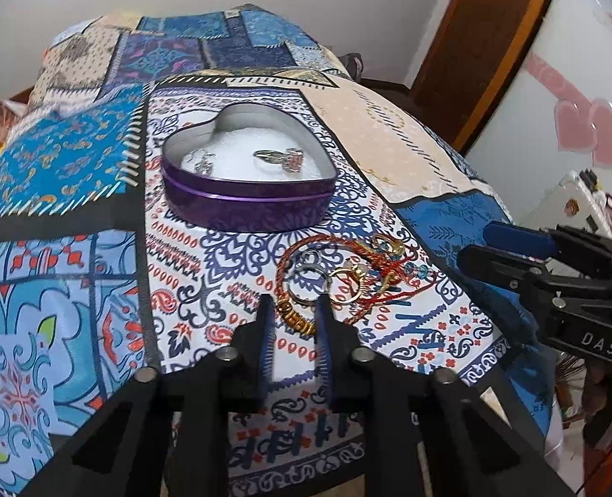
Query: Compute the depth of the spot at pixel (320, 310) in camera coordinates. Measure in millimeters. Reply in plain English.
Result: The camera is separated from the spot at pixel (320, 310) by 111 mm.
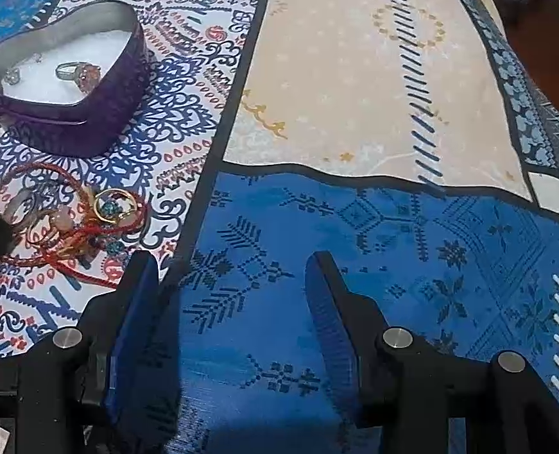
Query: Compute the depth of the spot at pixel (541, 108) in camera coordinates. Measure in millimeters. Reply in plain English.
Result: The camera is separated from the spot at pixel (541, 108) by 227 mm.
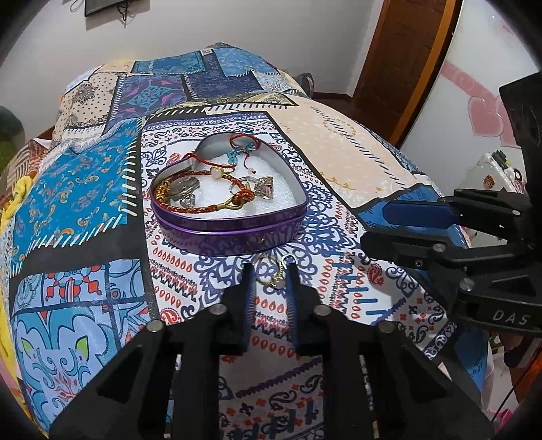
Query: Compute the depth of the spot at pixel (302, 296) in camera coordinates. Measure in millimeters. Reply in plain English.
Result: The camera is separated from the spot at pixel (302, 296) by 90 mm.
